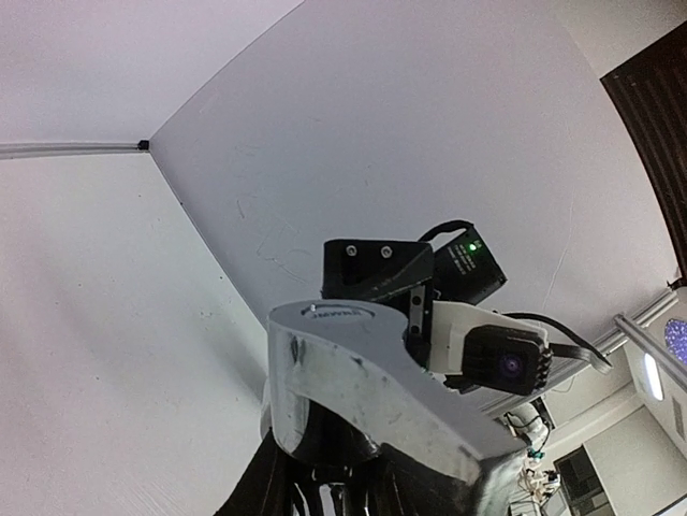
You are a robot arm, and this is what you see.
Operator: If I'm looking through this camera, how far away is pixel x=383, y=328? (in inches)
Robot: 2.9 inches
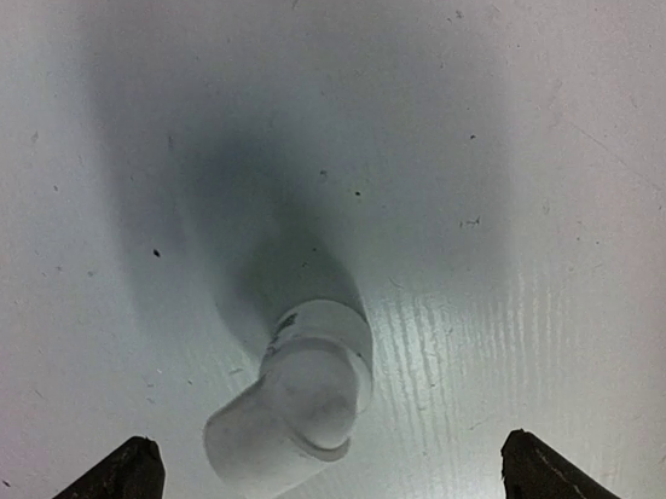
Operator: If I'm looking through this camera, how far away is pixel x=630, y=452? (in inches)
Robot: 6.4 inches
